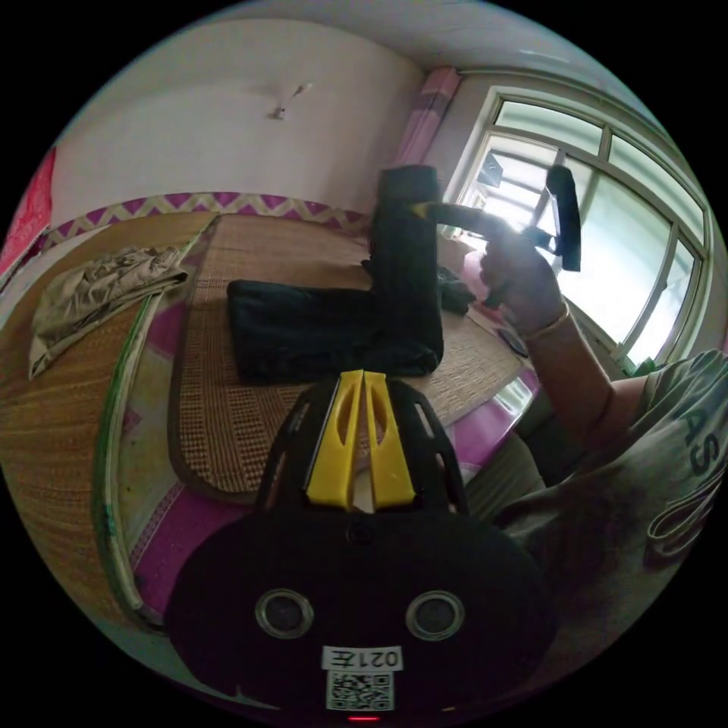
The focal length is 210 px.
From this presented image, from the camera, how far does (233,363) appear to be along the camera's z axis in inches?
10.60

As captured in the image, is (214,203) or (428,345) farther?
(214,203)

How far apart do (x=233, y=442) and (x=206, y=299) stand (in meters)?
0.32

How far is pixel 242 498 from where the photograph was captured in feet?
0.50

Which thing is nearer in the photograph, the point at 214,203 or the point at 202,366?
the point at 202,366

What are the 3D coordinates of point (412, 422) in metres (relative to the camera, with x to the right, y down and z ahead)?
(0.019, 0.022, 0.088)

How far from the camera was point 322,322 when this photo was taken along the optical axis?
36.0cm

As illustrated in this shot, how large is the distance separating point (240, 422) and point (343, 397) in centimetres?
17.7

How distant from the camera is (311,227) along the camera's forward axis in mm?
1318

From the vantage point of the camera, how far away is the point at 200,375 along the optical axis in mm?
231

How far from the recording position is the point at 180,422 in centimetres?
17.5

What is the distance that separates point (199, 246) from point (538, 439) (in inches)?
74.55

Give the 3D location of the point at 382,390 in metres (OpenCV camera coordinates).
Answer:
(0.008, 0.010, 0.107)

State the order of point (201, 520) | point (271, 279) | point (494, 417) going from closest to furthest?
point (201, 520)
point (494, 417)
point (271, 279)

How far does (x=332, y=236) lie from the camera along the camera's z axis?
1.23 m

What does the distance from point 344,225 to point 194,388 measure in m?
2.11

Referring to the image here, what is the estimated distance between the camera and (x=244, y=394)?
9.51 inches

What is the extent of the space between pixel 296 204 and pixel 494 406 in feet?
6.61

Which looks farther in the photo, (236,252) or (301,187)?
(301,187)

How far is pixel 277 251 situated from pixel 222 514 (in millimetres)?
815

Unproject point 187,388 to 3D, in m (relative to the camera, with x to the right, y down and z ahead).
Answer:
(-0.221, 0.024, 0.209)

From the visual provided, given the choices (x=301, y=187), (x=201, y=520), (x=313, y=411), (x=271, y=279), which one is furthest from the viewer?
(x=301, y=187)

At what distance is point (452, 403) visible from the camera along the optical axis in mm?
368
